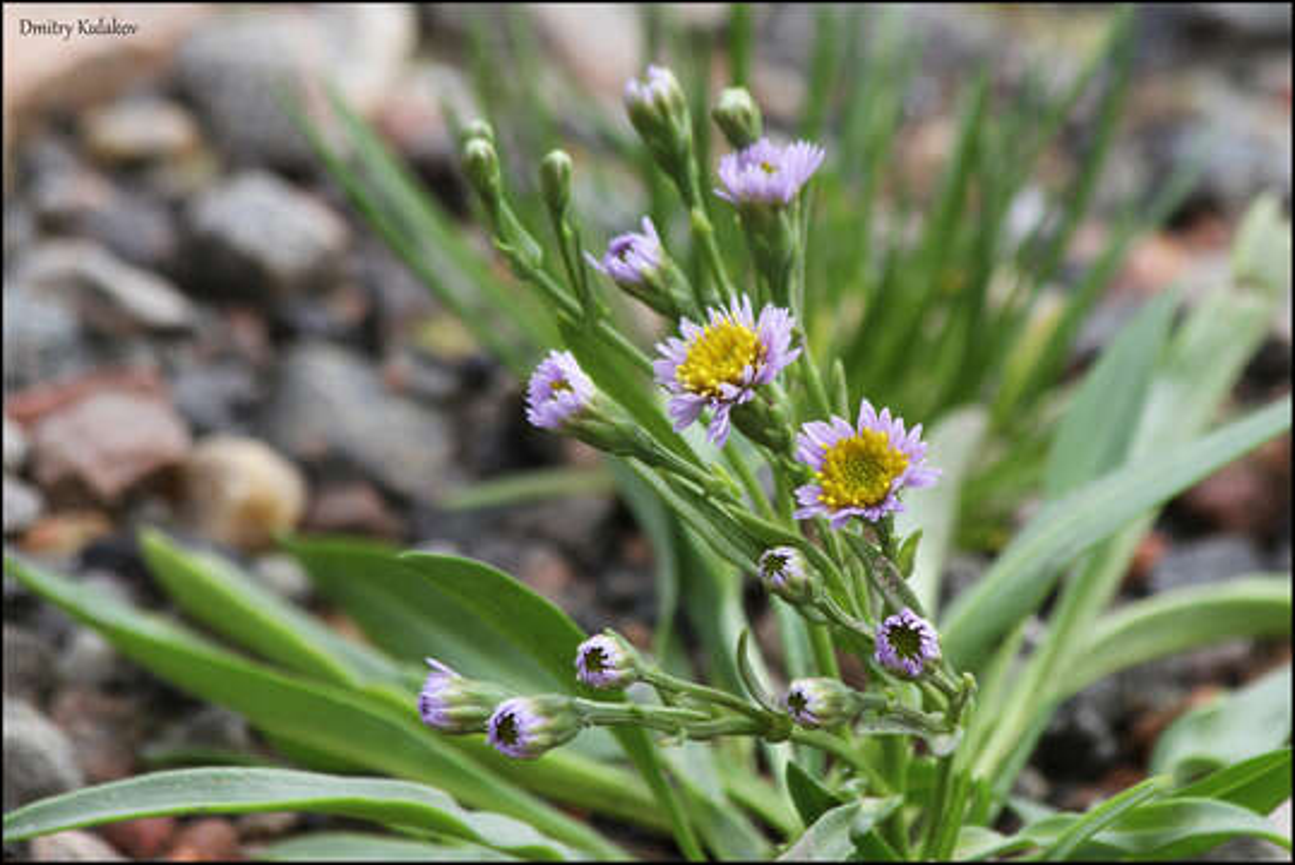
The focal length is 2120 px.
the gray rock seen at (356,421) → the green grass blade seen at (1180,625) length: 0.212 meters
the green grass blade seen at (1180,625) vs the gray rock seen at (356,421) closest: the green grass blade
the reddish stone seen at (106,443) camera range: 0.491 meters
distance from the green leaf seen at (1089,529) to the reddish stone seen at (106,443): 0.228 meters
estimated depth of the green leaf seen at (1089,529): 0.397 meters
